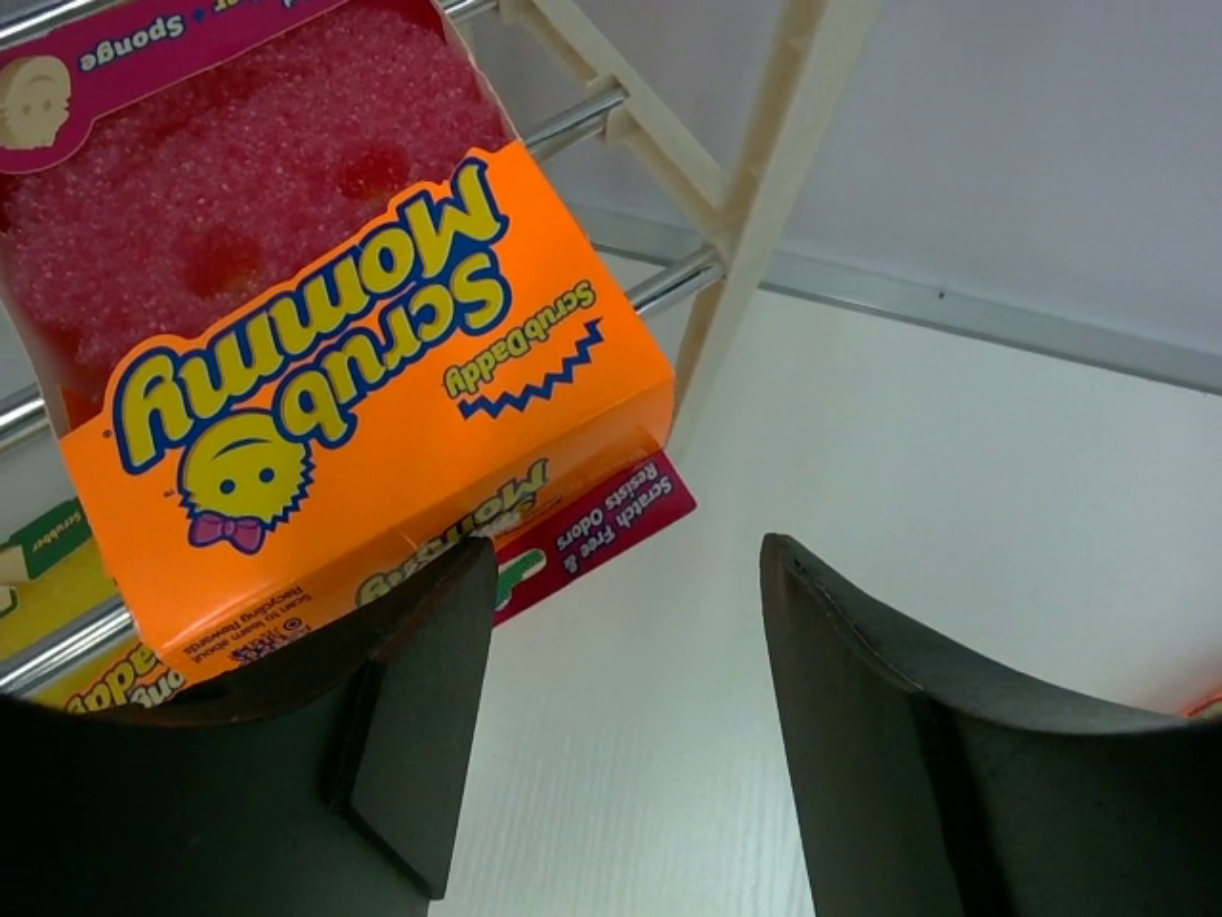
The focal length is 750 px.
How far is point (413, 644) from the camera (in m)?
0.10
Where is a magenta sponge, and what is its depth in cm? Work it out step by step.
Location: (210, 190)
Edge pixels: (20, 309), (445, 41)
Size in the image = √((445 − 20)² + (309 − 41)²) = 502 px
Real size ≈ 9.5 cm
Depth = focal length × real size ÷ size in the image = 750 × 9.5 ÷ 502 = 14.2 cm
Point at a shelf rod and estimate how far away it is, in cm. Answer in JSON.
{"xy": [100, 629], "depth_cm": 15.8}
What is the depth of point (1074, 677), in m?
0.38
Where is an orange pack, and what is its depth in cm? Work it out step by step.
Location: (451, 373)
Edge pixels: (110, 566), (607, 275)
Size in the image = √((607 − 110)² + (566 − 275)²) = 576 px
Real size ≈ 9.7 cm
Depth = focal length × real size ÷ size in the image = 750 × 9.7 ÷ 576 = 12.6 cm
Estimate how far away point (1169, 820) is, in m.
0.04
